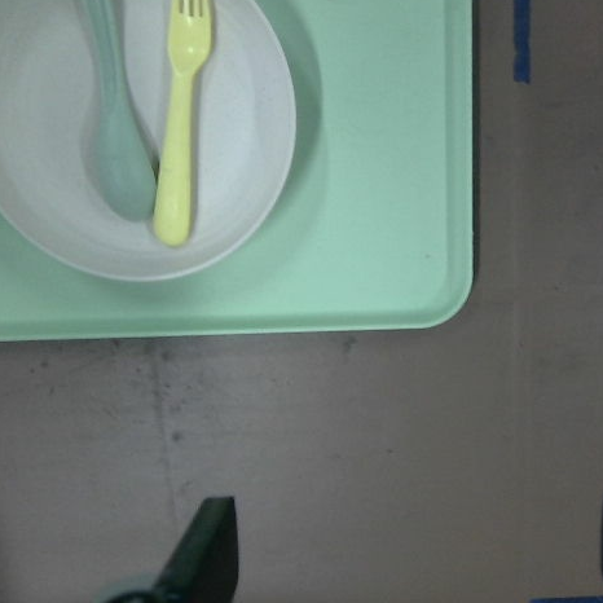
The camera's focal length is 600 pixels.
If the robot turns its camera a little to the left, does the off-white plate at (27, 98) move toward the middle of the view?
A: yes
B: no
-> A
Someone directly behind the camera, looking where it looks, wants to face the fork handle at (175, 194). Should they turn right or left?
A: right
B: left
-> B
